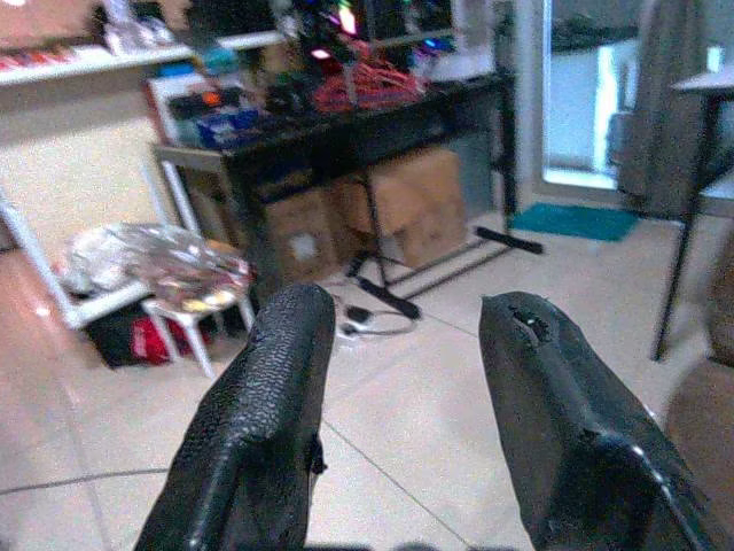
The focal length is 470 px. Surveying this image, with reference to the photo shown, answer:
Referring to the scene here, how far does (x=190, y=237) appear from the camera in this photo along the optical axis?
1.417m

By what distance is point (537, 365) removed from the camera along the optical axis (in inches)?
2.83

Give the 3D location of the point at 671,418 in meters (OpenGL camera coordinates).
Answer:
(0.437, -0.209, -0.688)

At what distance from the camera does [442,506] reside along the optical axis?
3.268ft

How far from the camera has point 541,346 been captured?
74mm

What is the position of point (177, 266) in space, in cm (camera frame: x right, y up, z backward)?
(-57.5, 2.7, -135.9)

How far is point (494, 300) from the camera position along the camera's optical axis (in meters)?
0.095

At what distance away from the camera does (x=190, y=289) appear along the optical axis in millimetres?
1400

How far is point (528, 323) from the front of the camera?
8.0 centimetres

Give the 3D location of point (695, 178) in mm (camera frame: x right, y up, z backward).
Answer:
(707, 215, -1029)

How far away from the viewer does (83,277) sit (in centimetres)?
157.9

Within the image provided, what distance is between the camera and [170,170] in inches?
62.20
